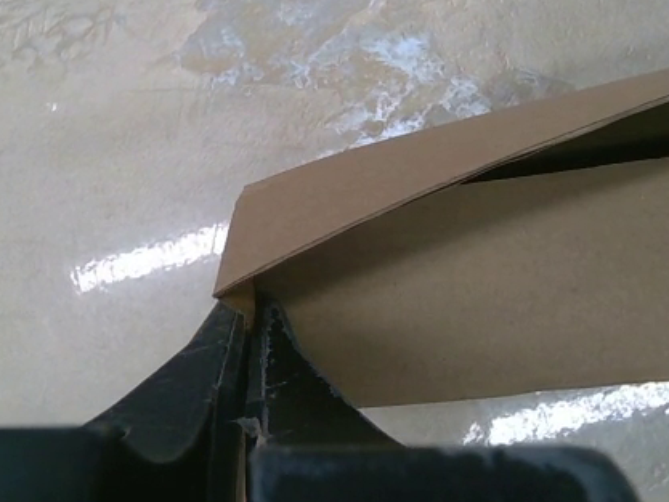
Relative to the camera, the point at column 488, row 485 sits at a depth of 3.4cm.
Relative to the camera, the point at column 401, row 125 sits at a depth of 24.1cm.
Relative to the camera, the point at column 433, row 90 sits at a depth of 24.0cm.
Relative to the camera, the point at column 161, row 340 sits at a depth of 24.6cm.
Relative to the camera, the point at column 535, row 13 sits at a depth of 23.8cm.
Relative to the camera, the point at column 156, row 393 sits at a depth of 8.9cm.
